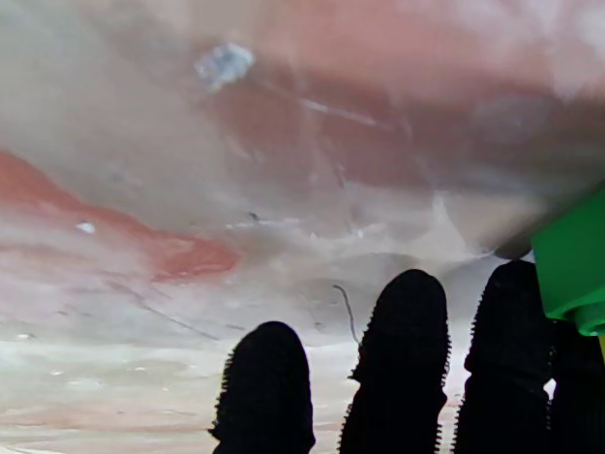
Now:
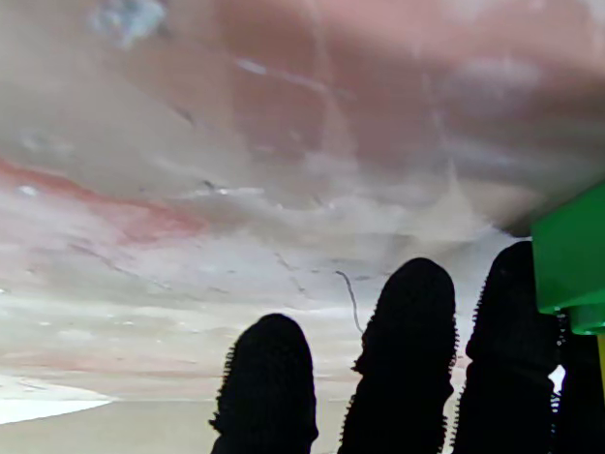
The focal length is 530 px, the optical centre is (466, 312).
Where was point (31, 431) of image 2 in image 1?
out of view
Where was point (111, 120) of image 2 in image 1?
[182, 156]
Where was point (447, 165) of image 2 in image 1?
[468, 190]
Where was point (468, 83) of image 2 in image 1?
[493, 116]
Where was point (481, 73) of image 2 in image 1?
[504, 106]
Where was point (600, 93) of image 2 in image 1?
[601, 121]
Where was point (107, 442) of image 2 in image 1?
out of view
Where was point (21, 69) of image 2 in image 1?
[117, 111]
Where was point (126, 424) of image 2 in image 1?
out of view
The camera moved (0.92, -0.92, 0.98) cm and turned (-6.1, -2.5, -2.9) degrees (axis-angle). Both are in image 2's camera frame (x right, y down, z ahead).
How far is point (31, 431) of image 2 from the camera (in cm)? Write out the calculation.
In image 1: out of view, so can't triangulate
Depth by eye ≈ 36.4 cm
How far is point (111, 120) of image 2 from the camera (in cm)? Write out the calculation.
In image 1: (182, 156)
Lens distortion: small
Corrected for the turn = (182, 156) rotated by (6.1, 2.5, 2.9) degrees = (210, 83)
Disparity in x = 210 - 111 = 99 px
Pixels from centre = 210 - 466 = -256 px
Depth = (focal length · move right - pixels from centre · move ahead) / disparity = (530 · 0.92 - (-256) · 0.98) / 99 = (487.6 - (-250.88)) / 99 = 738.48 / 99 = 7.5 cm
